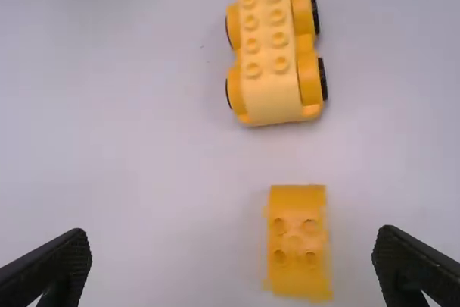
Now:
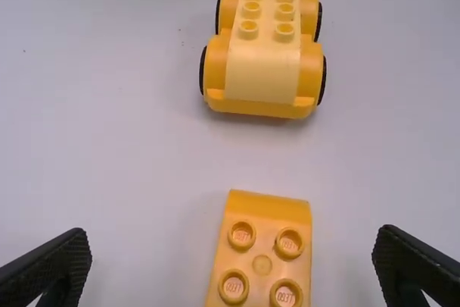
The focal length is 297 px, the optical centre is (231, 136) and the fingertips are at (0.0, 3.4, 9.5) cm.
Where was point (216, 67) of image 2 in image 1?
[237, 96]
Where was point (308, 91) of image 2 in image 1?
[311, 99]
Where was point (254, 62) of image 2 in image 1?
[263, 96]
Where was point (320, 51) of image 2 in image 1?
[315, 57]
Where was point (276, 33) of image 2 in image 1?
[274, 68]
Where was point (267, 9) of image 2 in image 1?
[264, 39]
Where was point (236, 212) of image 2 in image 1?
[275, 209]
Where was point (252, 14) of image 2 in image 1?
[253, 51]
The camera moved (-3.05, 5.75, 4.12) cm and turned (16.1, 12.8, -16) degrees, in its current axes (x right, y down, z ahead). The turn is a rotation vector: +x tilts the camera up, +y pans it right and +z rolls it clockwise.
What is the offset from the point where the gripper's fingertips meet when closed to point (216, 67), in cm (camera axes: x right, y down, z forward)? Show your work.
In image 1: (237, 96)
Lens distortion: small
With the camera's turn undone = (237, 96) rotated by (-16.1, -12.8, 16) degrees = (169, 173)
Shift in y = 173 - 67 = 106 px
Pixels from centre = 173 - 136 = 37 px
Depth = (focal length * move down - pixels from centre * move ahead) / shift = (297 * 5.75 - 37 * 4.12) / 106 = (1707.75 - 152.44) / 106 = 1555.31 / 106 = 14.7 cm
Right of the camera = (x - centre x) * depth / focal length = (216 - 231) * 14.7 / 297 = -0.7 cm
Down from the camera = (y - centre y) * depth / focal length = (67 - 136) * 14.7 / 297 = -3.4 cm
From the fingertips = (right, down, depth) - fingertips = (-0.7, -3.4, 14.7) - (0.0, 3.4, 9.5) = (-0.7, -6.8, 5.2) cm
Between the fingers? no
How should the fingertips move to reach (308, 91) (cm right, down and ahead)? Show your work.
In image 1: (311, 99)
Lens distortion: small
With the camera's turn undone = (311, 99) rotated by (-16.1, -12.8, 16) degrees = (239, 196)
Shift in y = 196 - 91 = 105 px
Pixels from centre = 196 - 136 = 60 px
Depth = (focal length * move down - pixels from centre * move ahead) / shift = (297 * 5.75 - 60 * 4.12) / 105 = (1707.75 - 247.2) / 105 = 1460.55 / 105 = 13.9 cm
Right of the camera = (x - centre x) * depth / focal length = (308 - 231) * 13.9 / 297 = 3.6 cm
Down from the camera = (y - centre y) * depth / focal length = (91 - 136) * 13.9 / 297 = -2.1 cm
From the fingertips = (right, down, depth) - fingertips = (3.6, -2.1, 13.9) - (0.0, 3.4, 9.5) = (3.6, -5.5, 4.4) cm
Between the fingers? no
